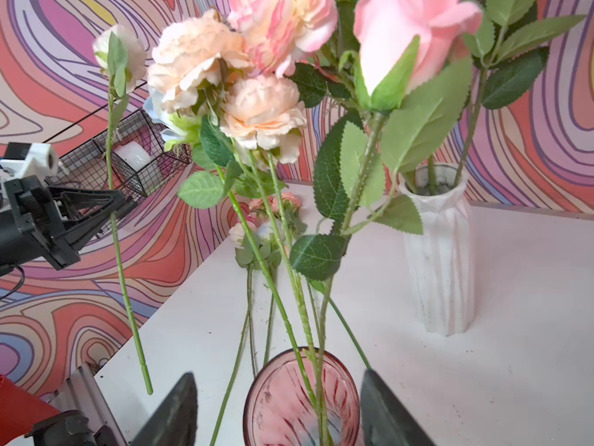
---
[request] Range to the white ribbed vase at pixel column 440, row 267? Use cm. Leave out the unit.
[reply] 38.1
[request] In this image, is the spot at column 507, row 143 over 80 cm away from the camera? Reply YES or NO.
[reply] NO
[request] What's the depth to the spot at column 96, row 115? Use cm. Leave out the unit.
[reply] 60.2
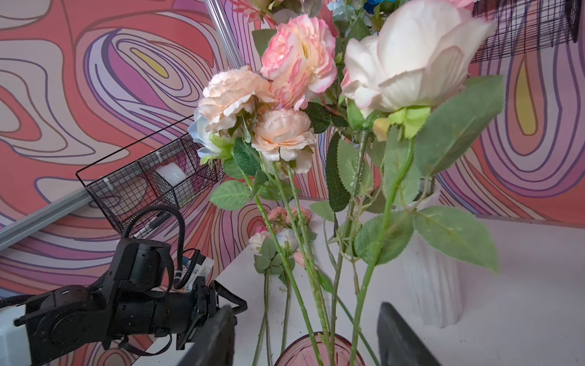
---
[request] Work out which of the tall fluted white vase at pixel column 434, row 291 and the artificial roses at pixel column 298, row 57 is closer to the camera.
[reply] artificial roses
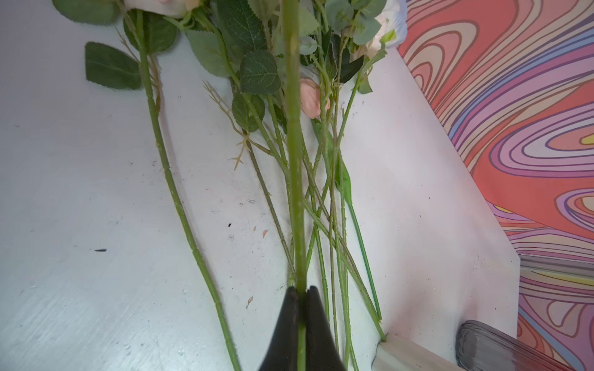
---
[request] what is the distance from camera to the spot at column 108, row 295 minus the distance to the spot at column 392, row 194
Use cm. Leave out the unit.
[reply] -19.4
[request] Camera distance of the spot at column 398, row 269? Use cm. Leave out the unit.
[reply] 33.6
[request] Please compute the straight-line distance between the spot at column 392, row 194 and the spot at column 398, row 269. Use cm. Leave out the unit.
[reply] 11.4
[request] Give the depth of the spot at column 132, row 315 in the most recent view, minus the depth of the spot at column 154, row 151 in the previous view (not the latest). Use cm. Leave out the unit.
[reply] -51.7
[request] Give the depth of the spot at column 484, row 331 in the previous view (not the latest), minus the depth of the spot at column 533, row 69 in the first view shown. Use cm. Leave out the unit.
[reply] 14.5
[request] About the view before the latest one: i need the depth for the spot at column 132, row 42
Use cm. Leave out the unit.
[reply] 66.1
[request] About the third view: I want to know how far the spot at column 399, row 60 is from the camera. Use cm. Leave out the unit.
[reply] 40.1
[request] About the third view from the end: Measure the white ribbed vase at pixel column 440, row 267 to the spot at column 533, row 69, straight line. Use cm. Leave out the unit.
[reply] 21.1
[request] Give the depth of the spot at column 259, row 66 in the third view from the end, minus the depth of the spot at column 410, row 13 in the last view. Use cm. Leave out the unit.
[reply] -18.3
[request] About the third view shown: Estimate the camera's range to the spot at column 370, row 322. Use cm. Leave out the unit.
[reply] 29.1
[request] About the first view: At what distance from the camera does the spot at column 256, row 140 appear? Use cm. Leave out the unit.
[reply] 22.2
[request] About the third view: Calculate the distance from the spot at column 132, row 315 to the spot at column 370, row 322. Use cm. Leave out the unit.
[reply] 27.7
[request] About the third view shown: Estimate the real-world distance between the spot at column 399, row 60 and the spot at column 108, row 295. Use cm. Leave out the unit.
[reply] 51.4
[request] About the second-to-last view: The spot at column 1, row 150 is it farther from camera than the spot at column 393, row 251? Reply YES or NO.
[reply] YES
